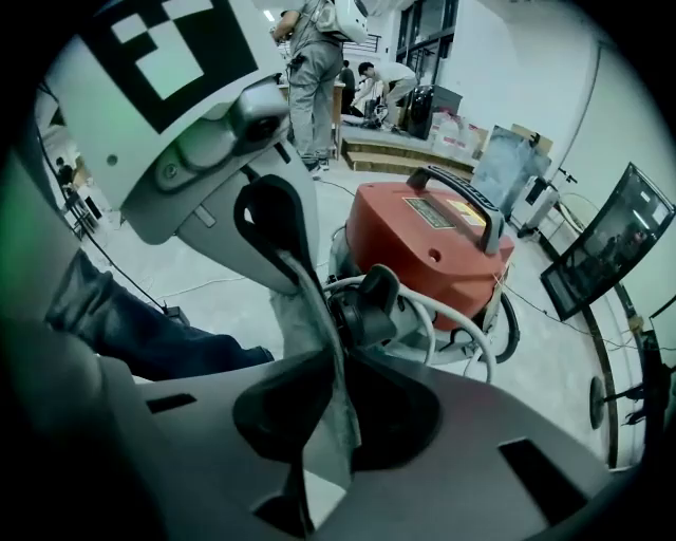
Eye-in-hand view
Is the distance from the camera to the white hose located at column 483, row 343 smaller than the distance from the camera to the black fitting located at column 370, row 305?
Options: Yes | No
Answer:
Yes
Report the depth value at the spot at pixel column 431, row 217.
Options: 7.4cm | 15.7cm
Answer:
15.7cm
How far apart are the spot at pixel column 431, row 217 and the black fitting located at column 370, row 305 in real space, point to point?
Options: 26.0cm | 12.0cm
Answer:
12.0cm
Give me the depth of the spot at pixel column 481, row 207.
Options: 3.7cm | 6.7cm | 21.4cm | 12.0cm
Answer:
12.0cm
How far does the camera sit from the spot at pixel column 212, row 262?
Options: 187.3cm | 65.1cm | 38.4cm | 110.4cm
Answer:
65.1cm
